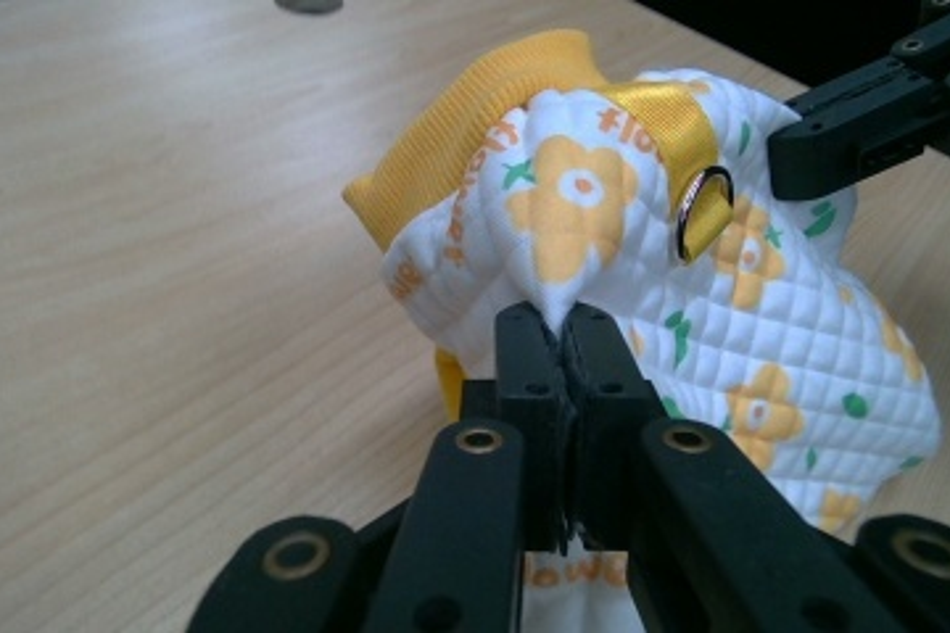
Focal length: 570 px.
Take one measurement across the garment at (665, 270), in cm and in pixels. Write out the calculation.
True span ≈ 18.0 cm
Edges: (362, 179), (910, 344)
Span in the image = sqrt((910 - 362)^2 + (344 - 179)^2) = 572 px
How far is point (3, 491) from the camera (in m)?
0.17
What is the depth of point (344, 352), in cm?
22.6
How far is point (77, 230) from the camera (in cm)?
24.6
